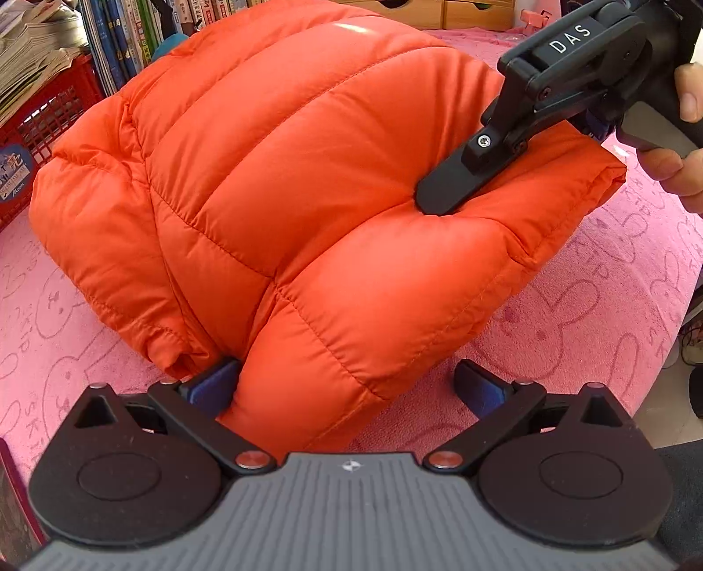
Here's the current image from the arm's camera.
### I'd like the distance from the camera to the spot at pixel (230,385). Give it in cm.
about 12.4 centimetres

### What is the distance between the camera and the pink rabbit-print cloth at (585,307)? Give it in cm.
about 17.2 centimetres

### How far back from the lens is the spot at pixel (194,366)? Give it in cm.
about 13.5 centimetres

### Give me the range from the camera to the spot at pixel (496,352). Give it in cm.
about 16.1 centimetres

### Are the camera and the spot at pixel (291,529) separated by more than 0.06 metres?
no

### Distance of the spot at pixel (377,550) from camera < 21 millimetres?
no

